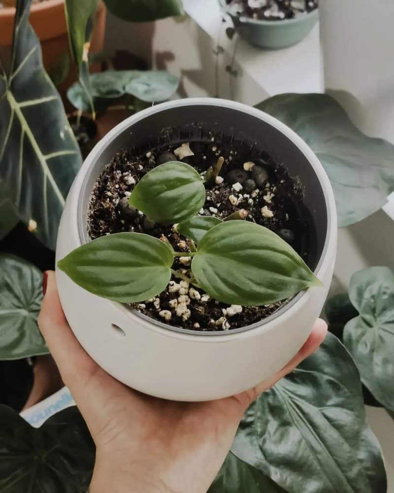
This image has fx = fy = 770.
Between the heart-shaped green leaf at (248, 265) and the spot at pixel (334, 389), which is nearer the lens? Use a full sentence.
Answer:
When the spot at pixel (334, 389) and the heart-shaped green leaf at (248, 265) are compared by distance to the camera, the closer is the heart-shaped green leaf at (248, 265).
For this image, is the rim of white pot at (243, 109) less than 0.2 metres away from the camera? (yes/no)
Answer:
No
Q: distance between the heart-shaped green leaf at (248, 265) and the small philodendron plant at (213, 255)? Use a full sentence.
Answer:
The vector from the heart-shaped green leaf at (248, 265) to the small philodendron plant at (213, 255) has a length of 0.018 metres.
Distance of the round planter at (169, 344) from the lens? Use a full sentence.
Answer:
The range from the camera to the round planter at (169, 344) is 0.364 metres.
